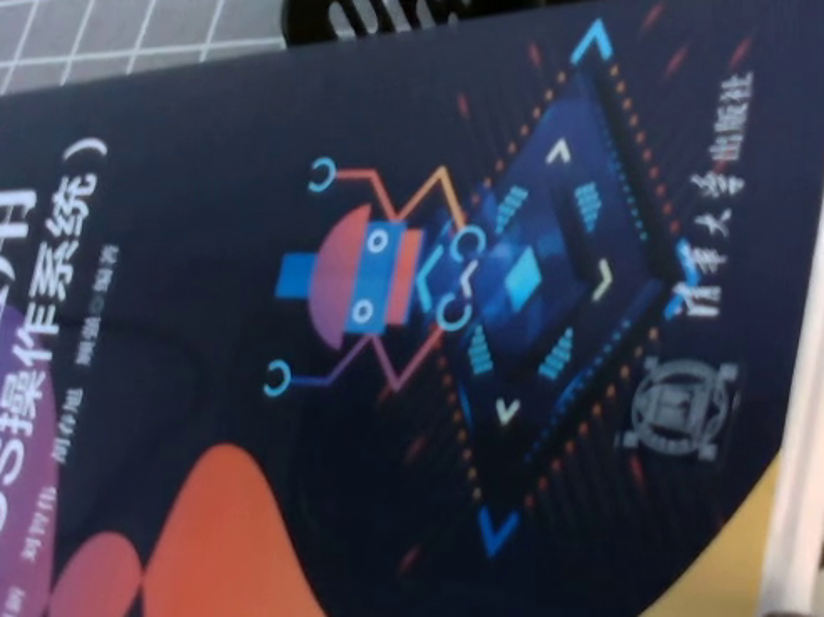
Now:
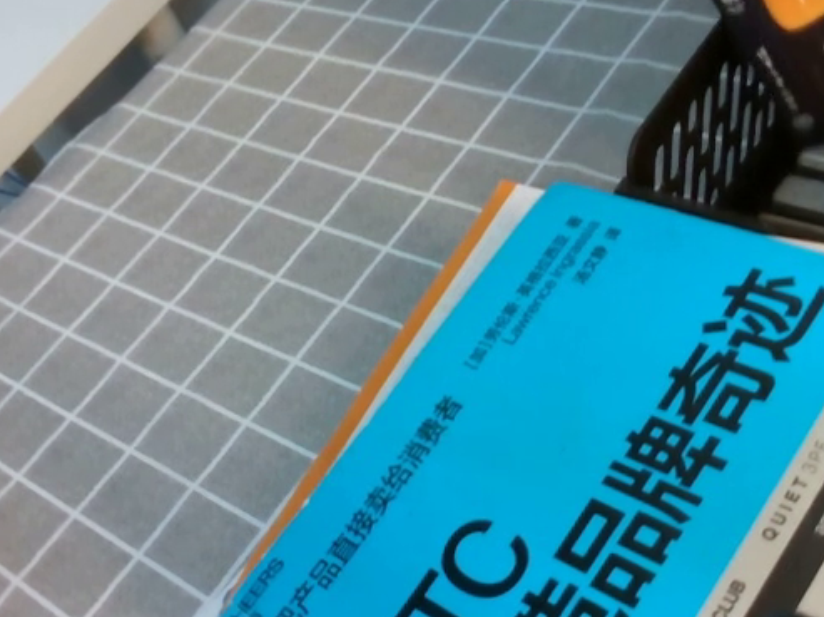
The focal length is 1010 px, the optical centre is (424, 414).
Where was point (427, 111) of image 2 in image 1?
[160, 30]
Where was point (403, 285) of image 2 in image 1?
hidden
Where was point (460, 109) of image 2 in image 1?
[192, 15]
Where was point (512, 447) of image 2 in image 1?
hidden
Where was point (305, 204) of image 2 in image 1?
hidden
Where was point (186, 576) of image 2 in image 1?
out of view
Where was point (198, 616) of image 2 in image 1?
out of view
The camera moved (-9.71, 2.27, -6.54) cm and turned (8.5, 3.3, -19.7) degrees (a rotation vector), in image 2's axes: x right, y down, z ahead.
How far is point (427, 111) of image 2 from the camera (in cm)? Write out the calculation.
Same point in image 1: (160, 30)
Lens distortion: small
With the camera's turn undone = (160, 30) rotated by (-8.5, -3.3, 19.7) degrees = (228, 115)
Disparity in x = 228 − 427 = -199 px
Pixels from centre = 228 − 424 = -196 px
Depth = (focal length × move right − pixels from centre × move ahead) / disparity = (1010 × (-9.71) − (-196) × (-6.54)) / (-199) = (-9807.1 − 1281.84) / (-199) = -11088.94 / (-199) = 55.7 cm
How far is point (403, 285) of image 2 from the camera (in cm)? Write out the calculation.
Same point in image 1: hidden, so can't triangulate
Estimated depth ≈ 50.2 cm
